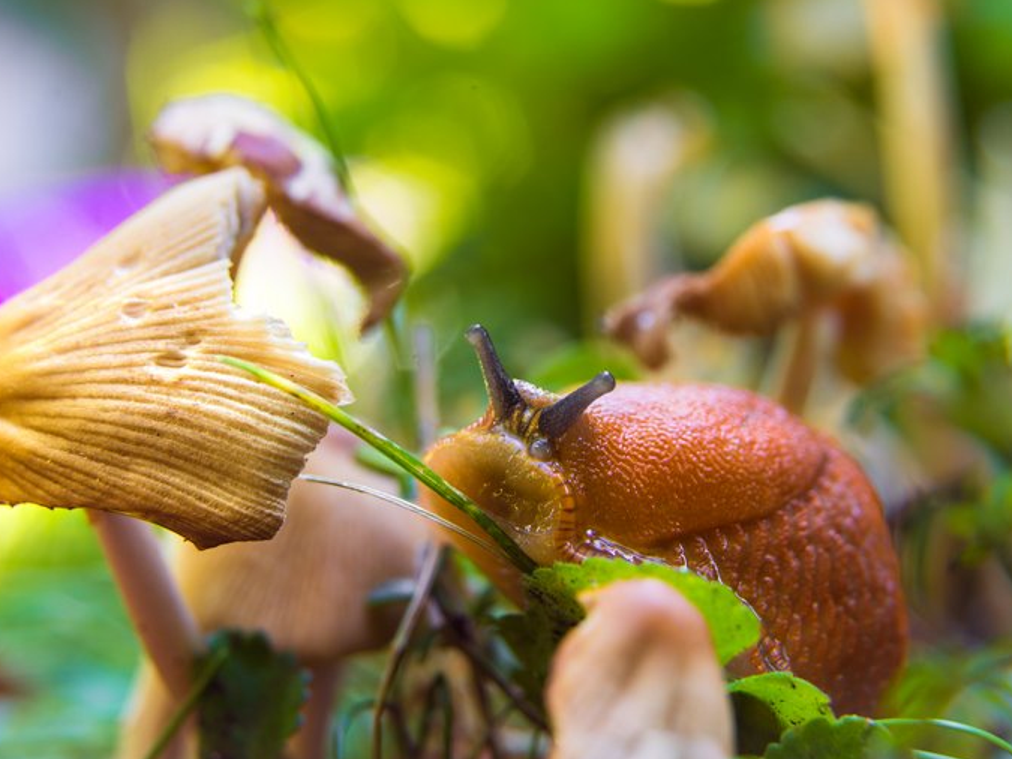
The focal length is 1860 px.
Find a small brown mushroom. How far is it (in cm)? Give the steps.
Pixel: (796, 290)
Edges: (607, 314), (916, 281)
Size in pixels = sqrt((916 - 607)^2 + (314 - 281)^2) = 311 px
Physical size ≈ 2.6 cm
Distance = focal length * physical size / size in pixels = 1860 * 2.6 / 311 = 15.5 cm
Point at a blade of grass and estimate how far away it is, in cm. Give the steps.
Pixel: (395, 456)
Edges: (221, 357), (535, 567)
Size in pixels = sqrt((535 - 221)^2 + (567 - 357)^2) = 378 px
Physical size ≈ 2.5 cm
Distance = focal length * physical size / size in pixels = 1860 * 2.5 / 378 = 12.3 cm
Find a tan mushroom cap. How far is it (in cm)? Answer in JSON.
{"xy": [135, 380], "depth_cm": 11.9}
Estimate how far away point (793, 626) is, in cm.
12.6
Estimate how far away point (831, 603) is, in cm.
12.8
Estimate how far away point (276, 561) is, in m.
0.144
